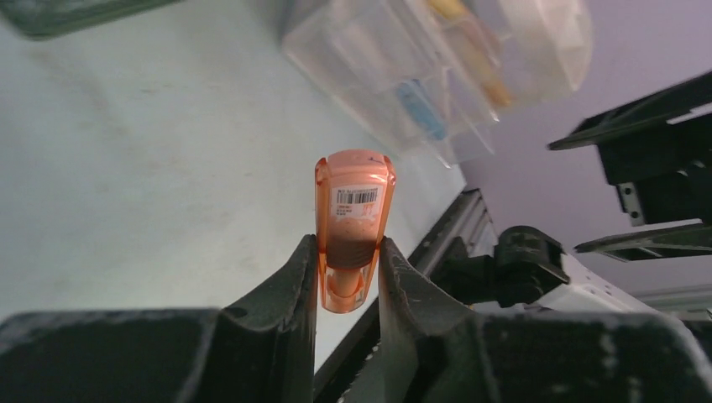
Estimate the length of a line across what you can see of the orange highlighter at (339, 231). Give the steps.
Actual size: about 2.4 cm
Opposite edges: (316, 231), (383, 231)
Size in pixels = 383 - 316 = 67 px
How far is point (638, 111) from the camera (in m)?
0.258
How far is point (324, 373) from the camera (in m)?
0.301
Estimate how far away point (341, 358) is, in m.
0.321
